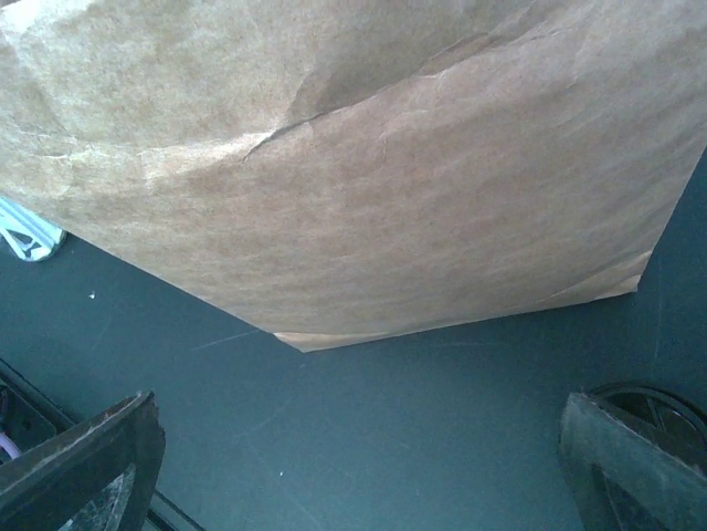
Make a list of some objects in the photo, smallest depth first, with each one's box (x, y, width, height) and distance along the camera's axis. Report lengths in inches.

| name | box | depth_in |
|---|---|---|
| brown paper bag | [0, 0, 707, 350] | 5.3 |
| light blue plastic object | [0, 197, 65, 65] | 21.0 |

